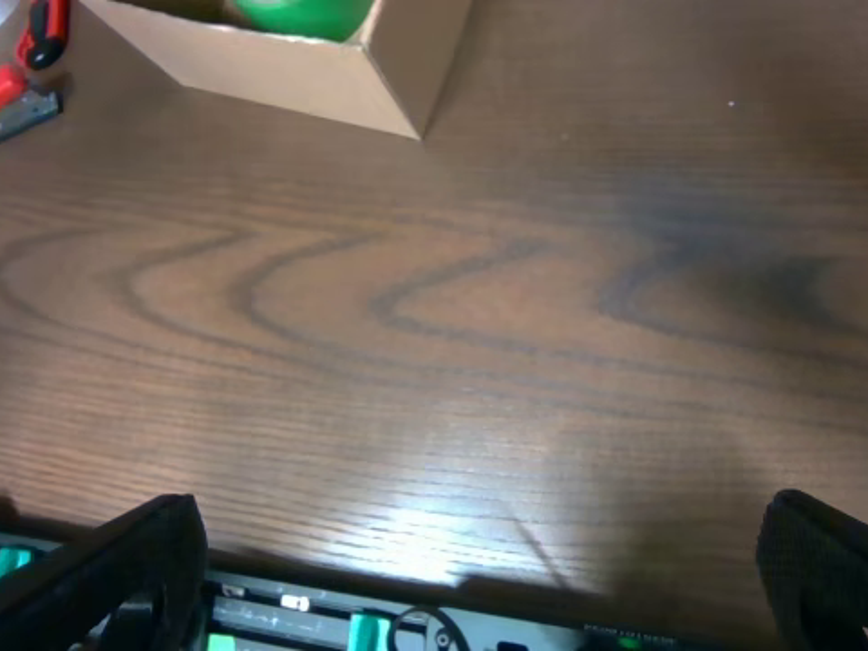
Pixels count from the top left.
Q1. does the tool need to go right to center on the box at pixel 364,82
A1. no

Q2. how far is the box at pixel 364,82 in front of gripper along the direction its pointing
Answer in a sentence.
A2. Ignoring sideways offset, the box at pixel 364,82 is ahead of the fingertips along the approach axis by 264 mm.

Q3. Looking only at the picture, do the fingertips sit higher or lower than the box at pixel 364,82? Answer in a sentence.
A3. In the picture, the fingertips appear lower than the box at pixel 364,82.

